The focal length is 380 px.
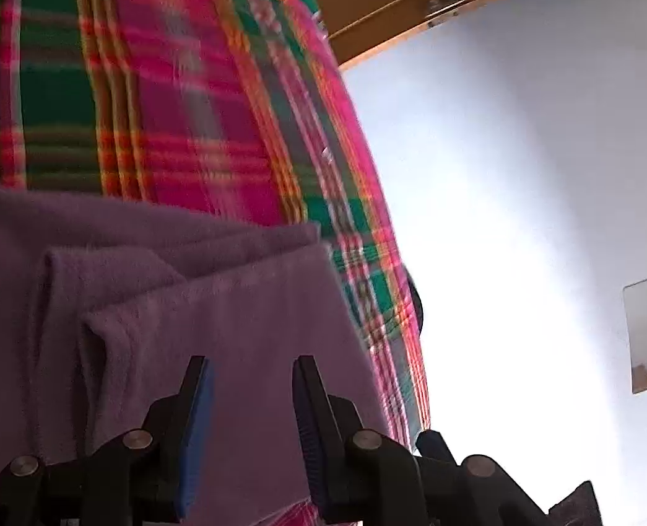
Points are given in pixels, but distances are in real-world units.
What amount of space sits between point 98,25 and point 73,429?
0.21m

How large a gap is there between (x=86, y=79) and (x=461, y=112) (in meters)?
1.39

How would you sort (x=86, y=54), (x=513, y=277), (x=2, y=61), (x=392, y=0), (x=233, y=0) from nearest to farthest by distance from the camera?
1. (x=2, y=61)
2. (x=86, y=54)
3. (x=233, y=0)
4. (x=392, y=0)
5. (x=513, y=277)

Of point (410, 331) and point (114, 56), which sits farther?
point (410, 331)

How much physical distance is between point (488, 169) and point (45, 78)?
54.53 inches

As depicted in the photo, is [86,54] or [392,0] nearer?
[86,54]

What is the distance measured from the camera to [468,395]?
4.632ft

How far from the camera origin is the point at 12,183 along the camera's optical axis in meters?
0.11

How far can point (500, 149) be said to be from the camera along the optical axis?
1237 millimetres

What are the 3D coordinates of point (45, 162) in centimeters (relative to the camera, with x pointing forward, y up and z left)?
(12.3, 4.4, 11.3)

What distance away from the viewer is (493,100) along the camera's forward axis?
1.21 meters

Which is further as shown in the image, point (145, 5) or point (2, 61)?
point (145, 5)

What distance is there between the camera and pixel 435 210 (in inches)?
55.08

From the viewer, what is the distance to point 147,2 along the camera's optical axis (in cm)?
19.4

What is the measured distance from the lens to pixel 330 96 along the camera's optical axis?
40.0cm

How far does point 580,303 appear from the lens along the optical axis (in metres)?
1.15

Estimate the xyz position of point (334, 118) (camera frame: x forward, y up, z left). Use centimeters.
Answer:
(38.9, 15.4, -1.6)

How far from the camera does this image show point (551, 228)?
46.61 inches

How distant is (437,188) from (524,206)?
1.121ft

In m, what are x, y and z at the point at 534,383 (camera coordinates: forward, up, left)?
(1.269, -0.450, -0.840)

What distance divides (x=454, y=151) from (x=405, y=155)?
0.644 ft

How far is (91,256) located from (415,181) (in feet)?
4.66

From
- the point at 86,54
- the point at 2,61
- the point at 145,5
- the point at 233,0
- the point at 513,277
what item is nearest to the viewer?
the point at 2,61
